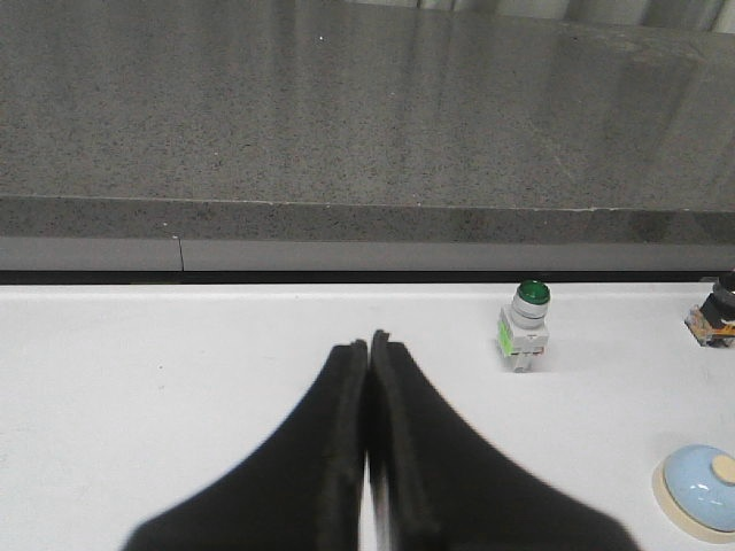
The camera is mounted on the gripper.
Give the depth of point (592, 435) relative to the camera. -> 43.9 centimetres
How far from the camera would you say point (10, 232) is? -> 46.2 centimetres
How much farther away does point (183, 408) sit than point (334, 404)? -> 32.7 centimetres
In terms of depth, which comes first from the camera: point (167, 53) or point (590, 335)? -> point (590, 335)
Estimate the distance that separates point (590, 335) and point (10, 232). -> 51.0 centimetres
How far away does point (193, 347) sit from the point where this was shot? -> 46.5 centimetres
